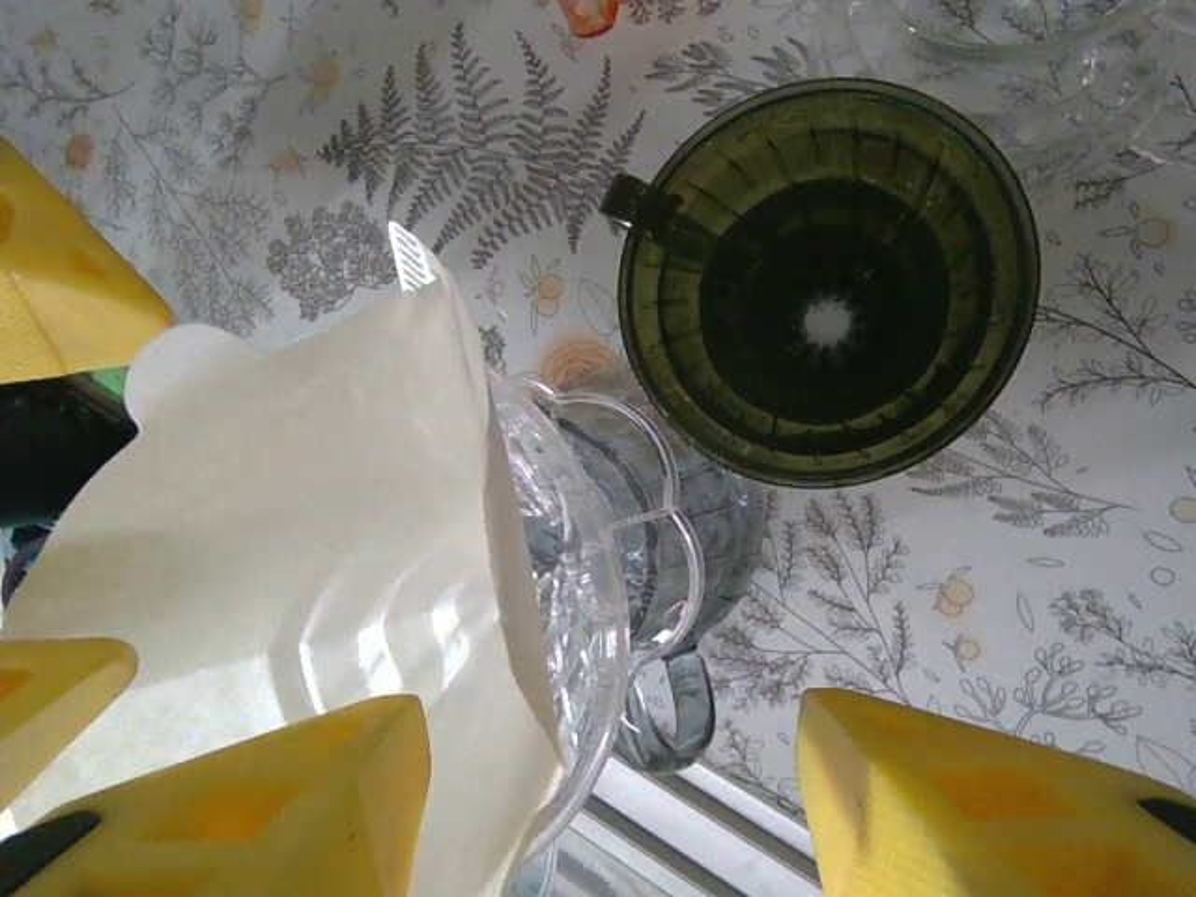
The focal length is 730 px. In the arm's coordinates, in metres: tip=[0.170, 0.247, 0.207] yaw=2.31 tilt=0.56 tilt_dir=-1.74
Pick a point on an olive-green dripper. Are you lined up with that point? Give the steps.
Olive-green dripper: at (828, 275)
Where the gripper would land: (790, 535)
Gap right in the image ≈ 0.017 m
Gap up in the image ≈ 0.093 m
Image right, in the arm's axes = (cos(yaw), sin(yaw)) = (cos(2.31), sin(2.31)) = (-0.674, 0.739)
Image up, in the arm's axes = (-sin(yaw), cos(yaw)) = (-0.739, -0.674)
Move = gap right × image right + gap up × image up = 0.017 × (-0.674, 0.739) + 0.093 × (-0.739, -0.674) = (-0.080, -0.050) m
New position = tip + move = (0.170, 0.247) + (-0.080, -0.050) = (0.090, 0.197) m
Distance to move = √((-0.080)² + (-0.050)²) = 0.094 m
Lined up (within 0.02 m)? 0.094 ≥ 0.02, so no
